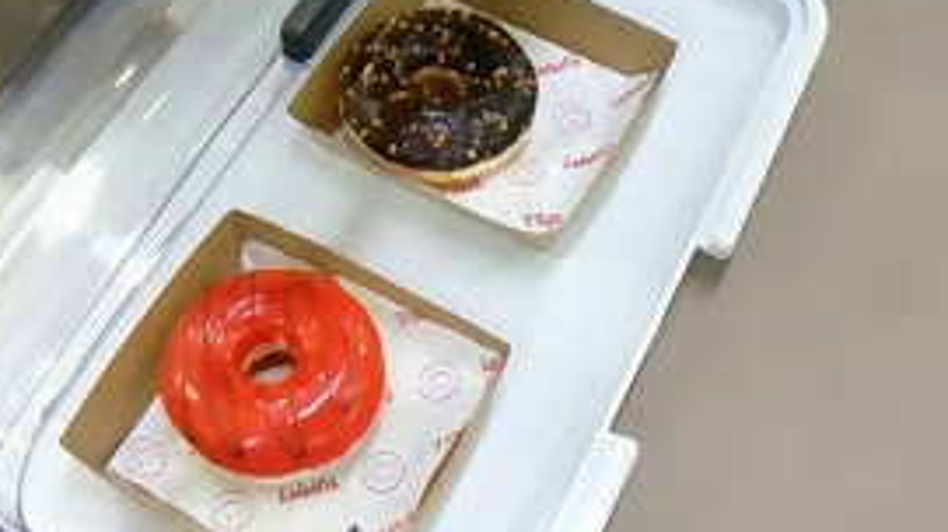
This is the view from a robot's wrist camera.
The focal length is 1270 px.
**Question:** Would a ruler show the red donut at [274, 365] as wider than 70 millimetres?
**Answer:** Yes.

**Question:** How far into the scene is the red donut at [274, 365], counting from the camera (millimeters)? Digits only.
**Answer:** 505

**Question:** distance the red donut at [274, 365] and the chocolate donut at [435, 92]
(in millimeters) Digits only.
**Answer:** 152

